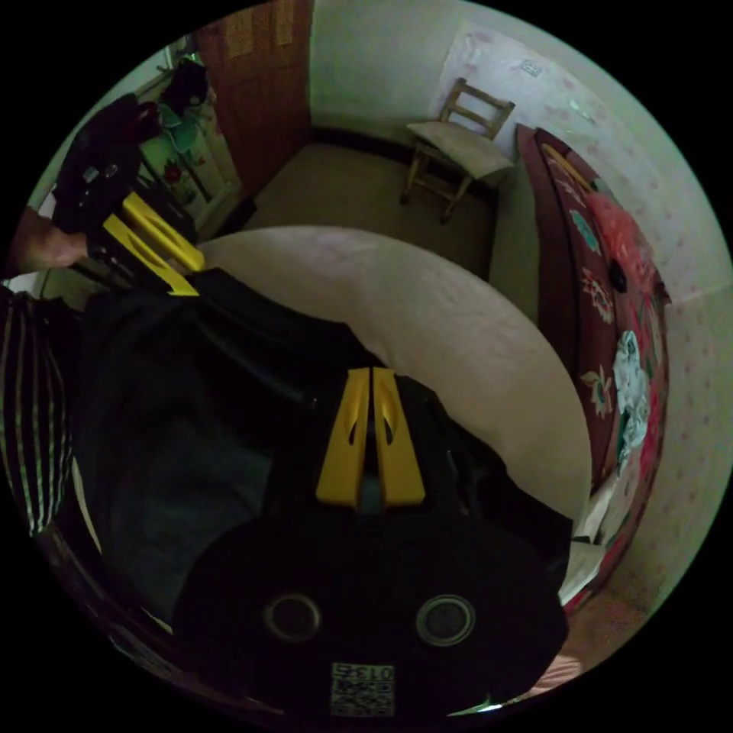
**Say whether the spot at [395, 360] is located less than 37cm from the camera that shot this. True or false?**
True.

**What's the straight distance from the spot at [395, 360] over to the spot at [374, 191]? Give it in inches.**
Approx. 62.8in.

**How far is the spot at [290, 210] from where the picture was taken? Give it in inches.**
Approx. 44.7in.

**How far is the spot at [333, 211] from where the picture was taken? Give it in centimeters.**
Approx. 115.6cm.

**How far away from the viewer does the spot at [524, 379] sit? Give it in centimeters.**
Approx. 25.2cm.

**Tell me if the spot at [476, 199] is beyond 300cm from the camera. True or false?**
False.

